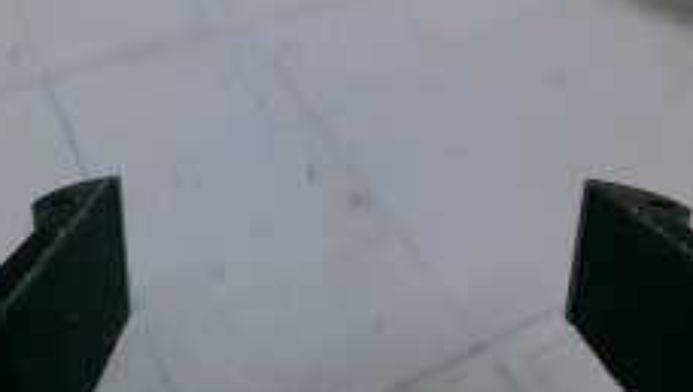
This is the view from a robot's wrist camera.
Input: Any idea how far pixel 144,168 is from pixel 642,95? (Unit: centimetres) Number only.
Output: 17.1
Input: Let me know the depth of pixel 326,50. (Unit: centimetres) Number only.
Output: 23.4
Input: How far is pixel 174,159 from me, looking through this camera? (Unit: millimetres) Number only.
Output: 187
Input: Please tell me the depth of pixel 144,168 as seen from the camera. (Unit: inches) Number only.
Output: 7.2
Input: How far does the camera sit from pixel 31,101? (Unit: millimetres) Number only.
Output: 196
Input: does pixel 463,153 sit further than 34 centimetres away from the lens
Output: no
